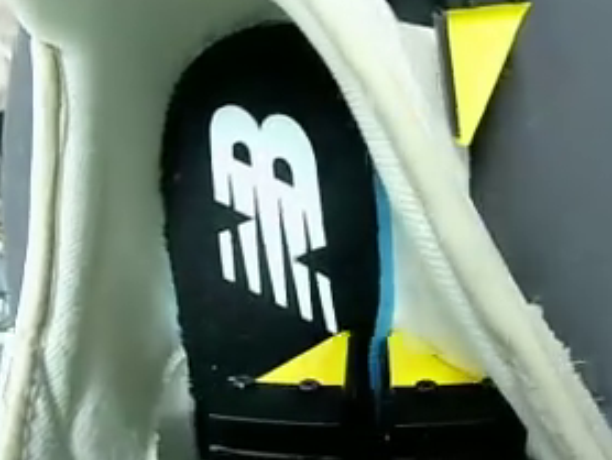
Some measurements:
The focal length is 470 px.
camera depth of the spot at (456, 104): 11 cm
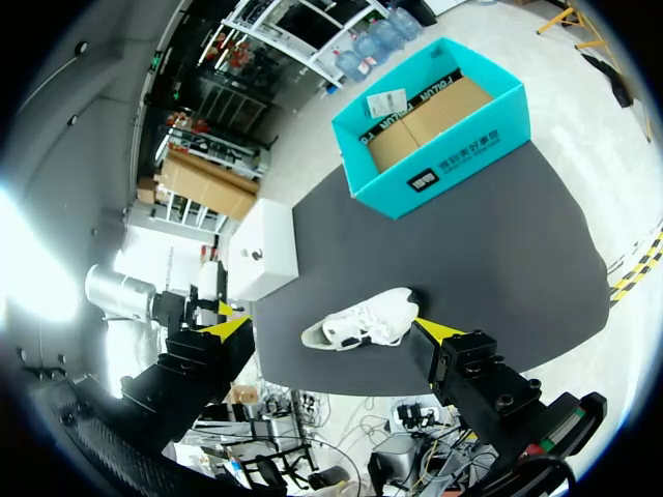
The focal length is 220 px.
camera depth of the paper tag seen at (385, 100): 48 cm
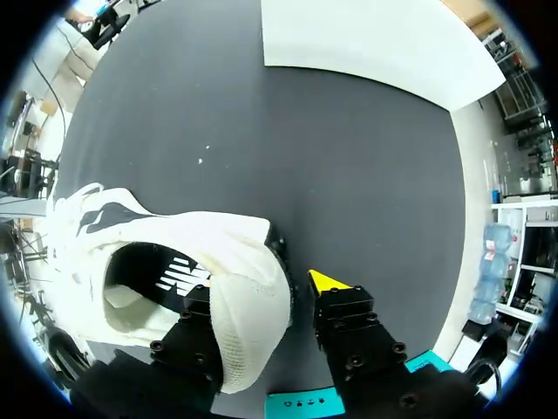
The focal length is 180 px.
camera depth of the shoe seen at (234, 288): 6 cm
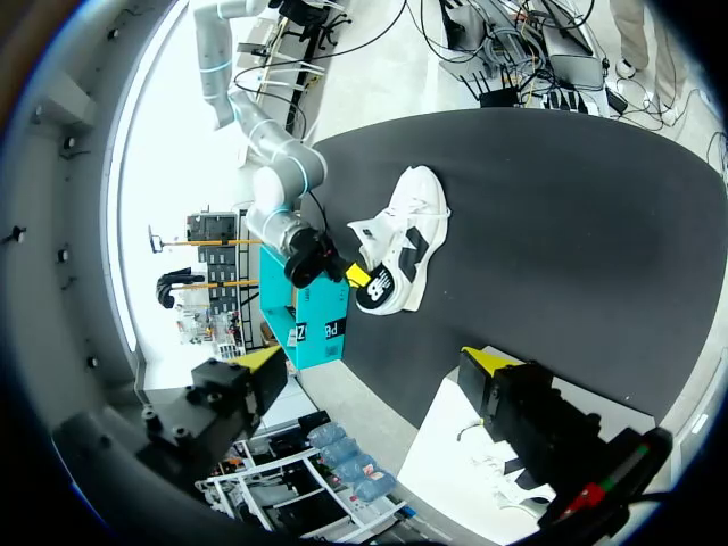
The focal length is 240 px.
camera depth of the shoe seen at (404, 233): 41 cm
